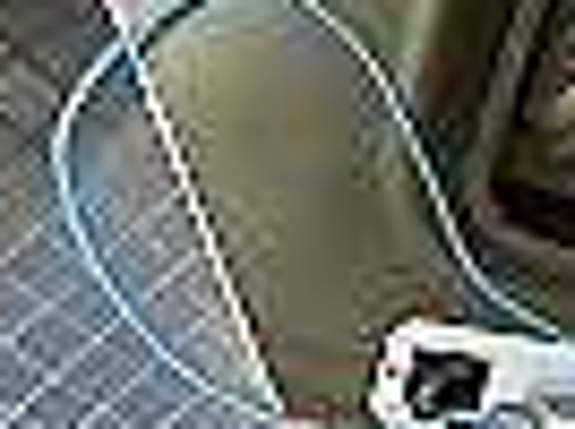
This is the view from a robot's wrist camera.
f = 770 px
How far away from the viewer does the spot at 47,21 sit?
approx. 63.1 cm
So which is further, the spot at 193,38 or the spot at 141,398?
the spot at 141,398
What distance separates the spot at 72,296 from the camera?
approx. 70.8 cm
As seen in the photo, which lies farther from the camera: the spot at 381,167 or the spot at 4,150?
the spot at 4,150
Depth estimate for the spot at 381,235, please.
approx. 34.2 cm
